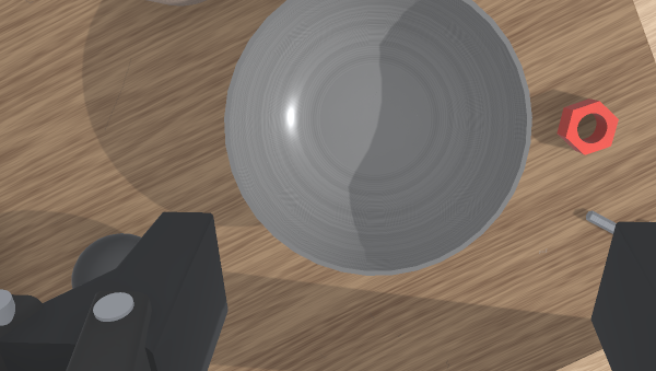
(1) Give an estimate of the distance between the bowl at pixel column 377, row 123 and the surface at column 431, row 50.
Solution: approximately 5.9 cm
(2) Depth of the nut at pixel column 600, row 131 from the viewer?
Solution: approximately 38.5 cm
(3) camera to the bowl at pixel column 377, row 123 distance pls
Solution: approximately 39.2 cm
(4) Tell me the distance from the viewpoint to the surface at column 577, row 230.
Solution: approximately 41.2 cm
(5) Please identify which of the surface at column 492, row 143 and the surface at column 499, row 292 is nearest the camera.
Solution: the surface at column 492, row 143
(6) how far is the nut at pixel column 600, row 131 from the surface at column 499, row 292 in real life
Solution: approximately 13.6 cm
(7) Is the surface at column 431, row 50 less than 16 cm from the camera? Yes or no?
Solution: no
